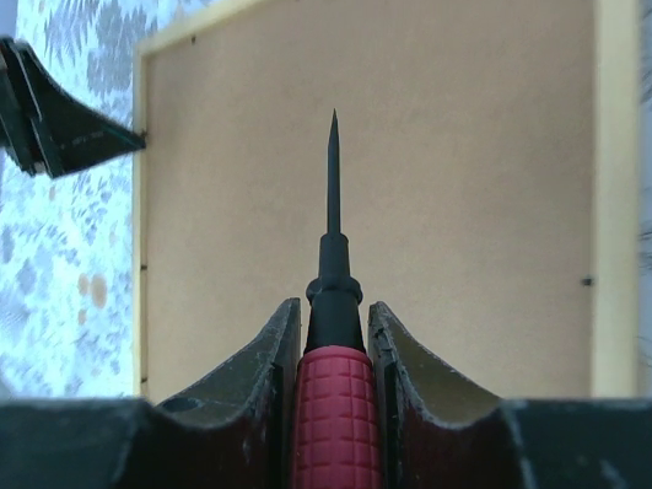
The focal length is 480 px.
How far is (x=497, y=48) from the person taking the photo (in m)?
0.25

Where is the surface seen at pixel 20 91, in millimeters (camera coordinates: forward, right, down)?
(364, -227, -113)

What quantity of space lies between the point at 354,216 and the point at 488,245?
0.09 meters

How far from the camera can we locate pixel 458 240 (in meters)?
0.26

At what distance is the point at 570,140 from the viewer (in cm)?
22.3

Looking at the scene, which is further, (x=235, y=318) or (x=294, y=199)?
(x=235, y=318)

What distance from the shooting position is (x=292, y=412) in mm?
108

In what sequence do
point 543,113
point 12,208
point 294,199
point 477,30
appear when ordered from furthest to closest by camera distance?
point 12,208 → point 294,199 → point 477,30 → point 543,113

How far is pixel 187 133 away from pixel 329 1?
0.17 m

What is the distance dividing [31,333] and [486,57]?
26.89 inches

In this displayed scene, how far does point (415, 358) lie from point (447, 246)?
169 mm

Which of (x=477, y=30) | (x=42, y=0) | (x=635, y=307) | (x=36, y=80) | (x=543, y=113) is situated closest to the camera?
(x=635, y=307)

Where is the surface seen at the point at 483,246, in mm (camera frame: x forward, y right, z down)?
(247, 82, 1)

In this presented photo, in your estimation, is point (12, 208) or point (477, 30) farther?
point (12, 208)

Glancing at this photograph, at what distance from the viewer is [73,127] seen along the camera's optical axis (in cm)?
39.4

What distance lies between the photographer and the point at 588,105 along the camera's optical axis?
219 millimetres

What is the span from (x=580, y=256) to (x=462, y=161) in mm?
77

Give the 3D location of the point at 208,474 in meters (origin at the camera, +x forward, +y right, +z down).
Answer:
(0.051, -0.012, 0.024)

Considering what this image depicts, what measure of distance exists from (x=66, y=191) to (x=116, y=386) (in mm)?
248

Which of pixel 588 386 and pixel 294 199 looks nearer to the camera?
pixel 588 386

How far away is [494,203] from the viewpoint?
9.62 inches

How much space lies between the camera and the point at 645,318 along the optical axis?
0.666 ft

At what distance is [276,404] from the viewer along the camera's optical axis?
3.43 inches
